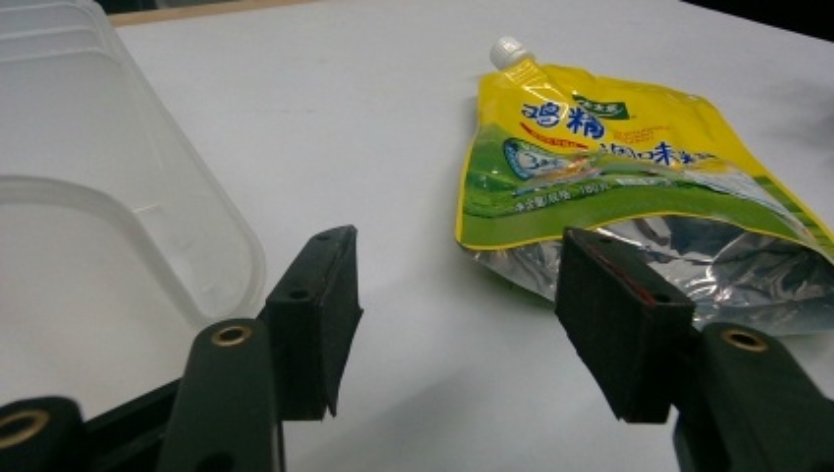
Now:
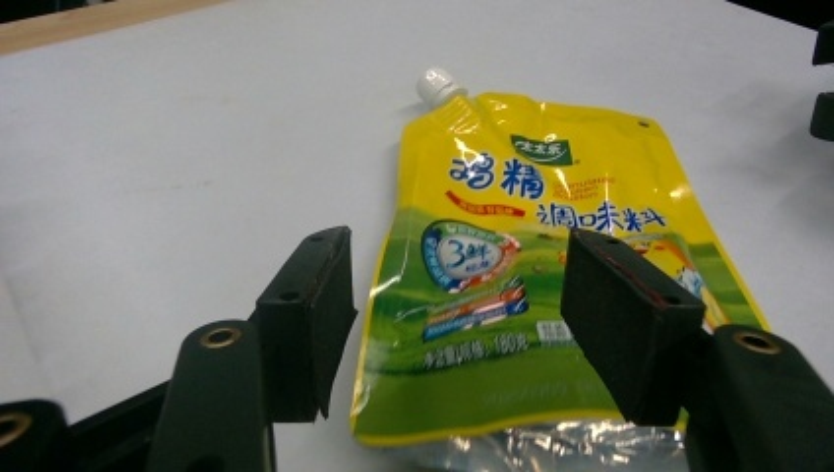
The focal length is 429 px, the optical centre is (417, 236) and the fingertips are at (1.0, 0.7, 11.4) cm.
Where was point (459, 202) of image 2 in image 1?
[531, 132]
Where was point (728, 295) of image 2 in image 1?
[785, 206]
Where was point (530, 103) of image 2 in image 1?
[587, 75]
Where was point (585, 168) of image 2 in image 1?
[641, 121]
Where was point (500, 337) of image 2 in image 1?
[584, 186]
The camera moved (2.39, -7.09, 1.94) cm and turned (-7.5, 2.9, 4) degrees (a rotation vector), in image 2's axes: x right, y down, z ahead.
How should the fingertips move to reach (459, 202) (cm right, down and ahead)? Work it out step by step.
Match in image 1: (531, 132)
Lens distortion: small
Without the rotation = (531, 132) rotated by (7.5, -2.9, -4) degrees = (503, 65)
Shift in y = 65 − 202 = -137 px
Pixels from centre = 65 − 236 = -171 px
Depth = (focal length × move down − pixels from centre × move ahead) / shift = (429 × (-7.09) − (-171) × 1.94) / (-137) = (-3041.61 − (-331.74)) / (-137) = -2709.87 / (-137) = 19.8 cm
Right of the camera = (x − centre x) × depth / focal length = (459 − 417) × 19.8 / 429 = 1.9 cm
Down from the camera = (y − centre y) × depth / focal length = (202 − 236) × 19.8 / 429 = -1.6 cm
Offset = (right, down, depth) − fingertips = (1.9, -1.6, 19.8) − (1.0, 0.7, 11.4) = (0.9, -2.3, 8.4) cm
Would closing now pinch that exact spot? no
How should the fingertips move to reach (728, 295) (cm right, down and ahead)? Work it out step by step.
Match in image 1: (785, 206)
Lens distortion: small
Without the rotation = (785, 206) rotated by (7.5, -2.9, -4) degrees = (751, 127)
Shift in y = 127 − 295 = -168 px
Pixels from centre = 127 − 236 = -109 px
Depth = (focal length × move down − pixels from centre × move ahead) / shift = (429 × (-7.09) − (-109) × 1.94) / (-168) = (-3041.61 − (-211.46)) / (-168) = -2830.15 / (-168) = 16.8 cm
Right of the camera ≈ 12.4 cm
Down from the camera ≈ 2.4 cm
Offset = (right, down, depth) − fingertips = (12.4, 2.4, 16.8) − (1.0, 0.7, 11.4) = (11.4, 1.7, 5.4) cm
Would closing now pinch that exact spot? no
